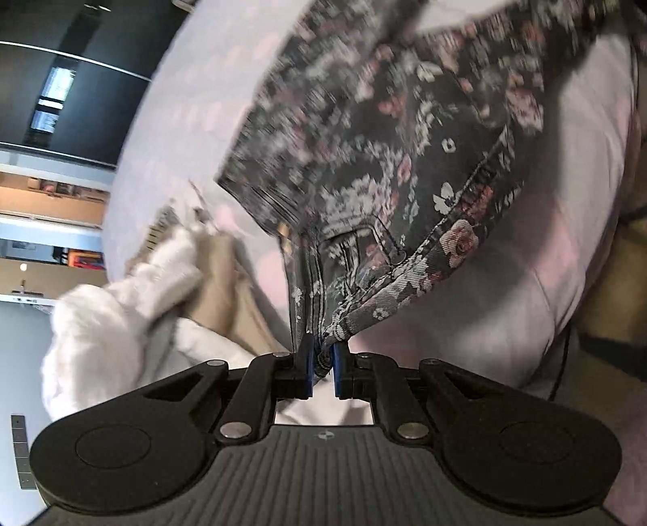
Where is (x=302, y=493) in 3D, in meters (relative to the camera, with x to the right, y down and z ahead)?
(-0.003, 0.037, 0.041)

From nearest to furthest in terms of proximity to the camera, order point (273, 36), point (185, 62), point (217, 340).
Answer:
point (217, 340) → point (273, 36) → point (185, 62)

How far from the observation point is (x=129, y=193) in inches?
36.33

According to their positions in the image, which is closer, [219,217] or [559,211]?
[559,211]

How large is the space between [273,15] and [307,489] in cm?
72.7

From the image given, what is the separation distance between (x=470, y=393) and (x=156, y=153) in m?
0.96

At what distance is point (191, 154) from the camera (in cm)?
57.0

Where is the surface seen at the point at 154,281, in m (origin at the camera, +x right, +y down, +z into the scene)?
(-0.196, 0.009, 0.316)

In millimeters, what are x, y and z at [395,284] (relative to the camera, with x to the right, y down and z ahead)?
(33, 5, 135)

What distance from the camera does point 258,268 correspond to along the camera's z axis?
1.222 feet

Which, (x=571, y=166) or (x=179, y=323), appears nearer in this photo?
(x=571, y=166)

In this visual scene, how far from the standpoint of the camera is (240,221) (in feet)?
1.33

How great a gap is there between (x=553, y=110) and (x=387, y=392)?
0.26 m

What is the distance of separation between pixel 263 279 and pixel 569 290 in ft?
1.05

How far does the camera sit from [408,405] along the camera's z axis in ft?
0.23

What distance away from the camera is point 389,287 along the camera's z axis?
0.14 metres

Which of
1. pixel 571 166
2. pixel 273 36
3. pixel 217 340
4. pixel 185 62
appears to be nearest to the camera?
pixel 571 166

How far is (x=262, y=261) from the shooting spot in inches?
14.52

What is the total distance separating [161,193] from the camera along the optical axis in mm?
662

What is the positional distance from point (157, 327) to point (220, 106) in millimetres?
451

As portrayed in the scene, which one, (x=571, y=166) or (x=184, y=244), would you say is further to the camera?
(x=184, y=244)

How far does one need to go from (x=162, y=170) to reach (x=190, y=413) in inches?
31.33

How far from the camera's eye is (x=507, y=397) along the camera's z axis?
63 mm
